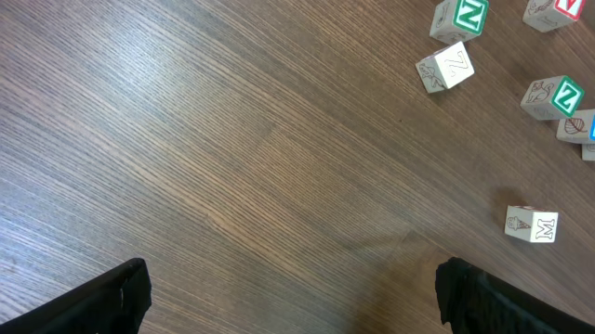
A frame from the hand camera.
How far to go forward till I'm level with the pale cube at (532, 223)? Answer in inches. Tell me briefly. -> 6.4 inches more.
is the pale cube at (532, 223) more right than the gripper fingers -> yes
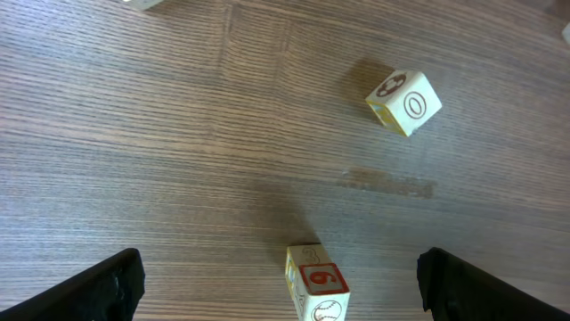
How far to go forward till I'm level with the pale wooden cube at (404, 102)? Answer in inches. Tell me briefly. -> 4.2 inches more.
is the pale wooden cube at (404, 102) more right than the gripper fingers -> yes
